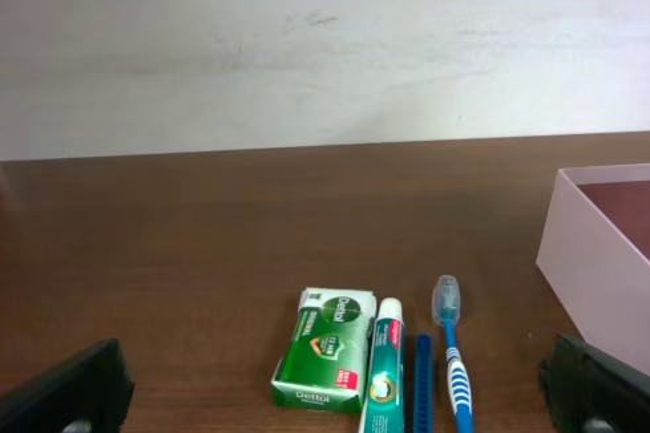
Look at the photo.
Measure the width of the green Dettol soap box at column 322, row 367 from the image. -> 0.050 metres
